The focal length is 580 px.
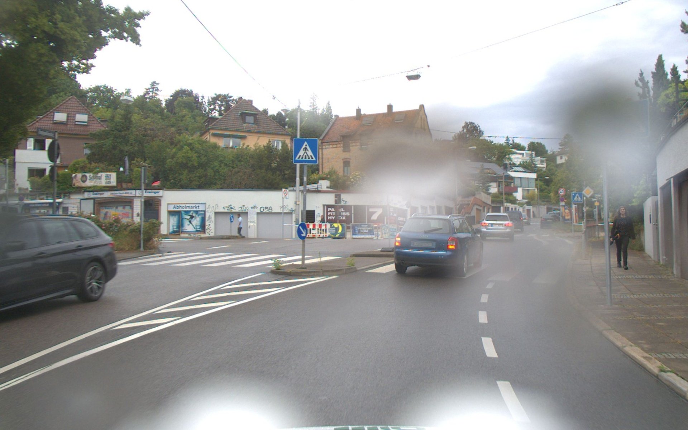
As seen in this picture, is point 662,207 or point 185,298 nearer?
point 185,298

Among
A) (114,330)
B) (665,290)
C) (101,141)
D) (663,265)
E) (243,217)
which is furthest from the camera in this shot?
(101,141)

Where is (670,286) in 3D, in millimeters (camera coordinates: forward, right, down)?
(11368, 6314, 1399)

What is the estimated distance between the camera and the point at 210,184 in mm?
47501

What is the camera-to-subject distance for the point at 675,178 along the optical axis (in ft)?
43.7

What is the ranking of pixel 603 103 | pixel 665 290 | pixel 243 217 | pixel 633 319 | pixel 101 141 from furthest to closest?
1. pixel 101 141
2. pixel 243 217
3. pixel 665 290
4. pixel 603 103
5. pixel 633 319

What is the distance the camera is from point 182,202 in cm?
4188

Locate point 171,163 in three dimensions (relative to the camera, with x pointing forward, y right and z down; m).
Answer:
(46.83, -14.39, -3.68)

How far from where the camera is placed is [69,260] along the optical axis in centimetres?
931

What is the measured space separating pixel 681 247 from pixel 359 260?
8.23 m

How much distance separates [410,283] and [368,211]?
31591 millimetres

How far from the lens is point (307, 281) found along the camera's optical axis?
41.0ft

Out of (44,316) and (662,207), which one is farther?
(662,207)

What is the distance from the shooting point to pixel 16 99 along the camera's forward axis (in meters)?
13.6

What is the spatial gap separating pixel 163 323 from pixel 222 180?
4038 cm

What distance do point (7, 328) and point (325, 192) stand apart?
118 ft

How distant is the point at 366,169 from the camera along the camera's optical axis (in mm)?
70671

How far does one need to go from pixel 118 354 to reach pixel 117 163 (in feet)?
150

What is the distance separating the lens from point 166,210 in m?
41.8

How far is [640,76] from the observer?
73.1ft

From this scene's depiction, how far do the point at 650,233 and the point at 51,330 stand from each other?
1787cm

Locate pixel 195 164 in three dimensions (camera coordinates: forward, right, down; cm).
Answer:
(4689, -1249, -366)

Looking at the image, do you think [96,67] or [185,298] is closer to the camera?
[185,298]
